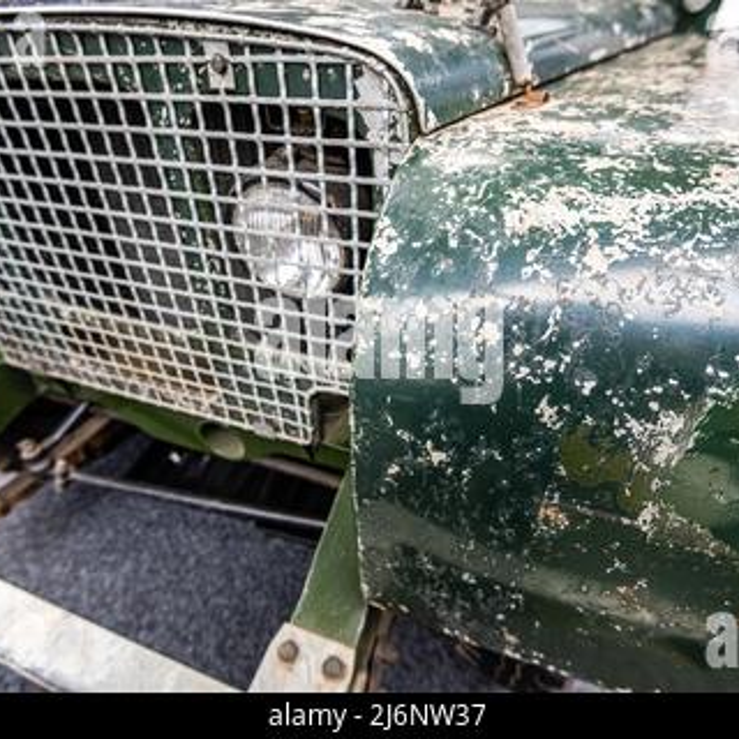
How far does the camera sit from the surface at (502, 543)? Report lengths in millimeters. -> 770 mm
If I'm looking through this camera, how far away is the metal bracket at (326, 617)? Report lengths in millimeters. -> 896 mm
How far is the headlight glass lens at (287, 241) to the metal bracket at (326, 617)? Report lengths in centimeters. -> 39.3 cm
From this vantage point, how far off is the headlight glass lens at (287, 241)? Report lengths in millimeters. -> 905 mm
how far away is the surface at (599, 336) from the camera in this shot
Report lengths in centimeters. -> 69.3 cm
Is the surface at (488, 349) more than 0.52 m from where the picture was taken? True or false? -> True
